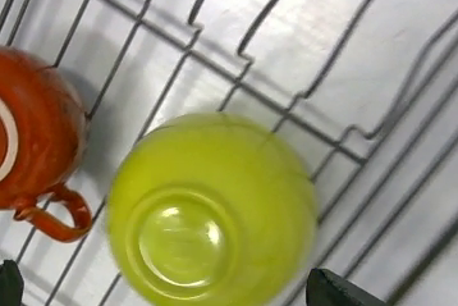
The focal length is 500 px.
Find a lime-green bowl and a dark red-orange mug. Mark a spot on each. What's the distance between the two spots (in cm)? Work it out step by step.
Lime-green bowl: pixel (214, 206), depth ≈ 21.0 cm
Dark red-orange mug: pixel (0, 123), depth ≈ 22.3 cm
Difference in the image plane ≈ 10.2 cm
Depth difference = 22.3 - 21.0 = 1.3 cm
Distance = sqrt(difference in the image plane^2 + depth difference^2) = sqrt(10.2^2 + 1.3^2) = 10.3 cm
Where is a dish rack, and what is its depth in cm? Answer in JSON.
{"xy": [358, 159], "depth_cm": 27.2}
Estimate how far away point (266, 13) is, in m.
0.265
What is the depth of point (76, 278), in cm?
33.3
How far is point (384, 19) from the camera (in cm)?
25.3
